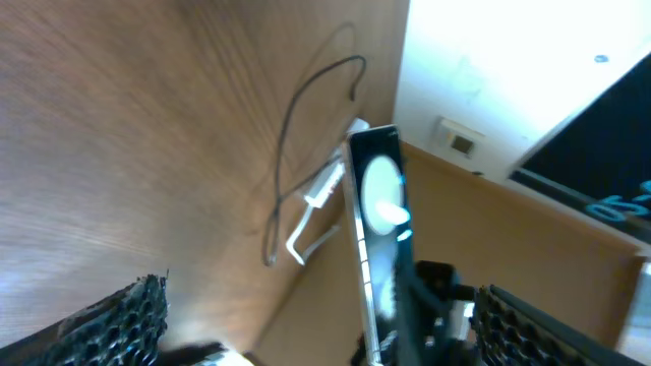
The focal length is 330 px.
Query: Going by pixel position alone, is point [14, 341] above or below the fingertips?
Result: Below.
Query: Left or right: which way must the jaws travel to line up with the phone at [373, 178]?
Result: Right.
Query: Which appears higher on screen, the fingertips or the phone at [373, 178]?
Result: The phone at [373, 178].
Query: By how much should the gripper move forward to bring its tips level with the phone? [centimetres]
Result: 13.5 centimetres.
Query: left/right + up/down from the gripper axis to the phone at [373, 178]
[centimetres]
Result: 3.3 centimetres to the right, 2.4 centimetres down.
